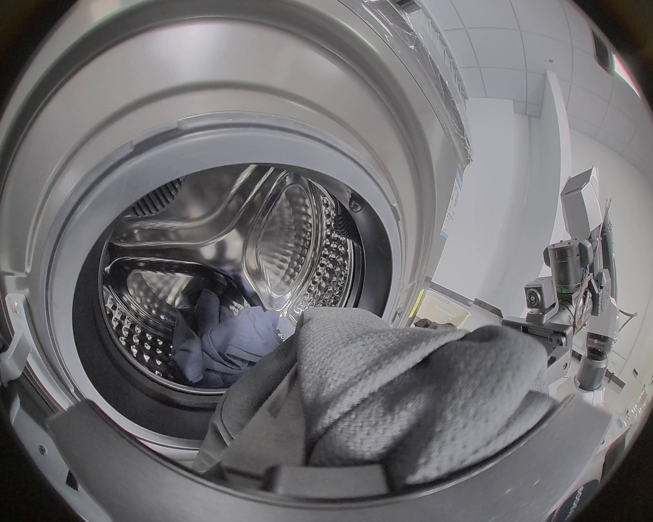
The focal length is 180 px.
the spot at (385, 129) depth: 11 centimetres
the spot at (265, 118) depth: 6 centimetres
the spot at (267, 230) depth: 38 centimetres
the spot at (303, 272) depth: 52 centimetres
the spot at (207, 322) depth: 27 centimetres
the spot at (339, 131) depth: 9 centimetres
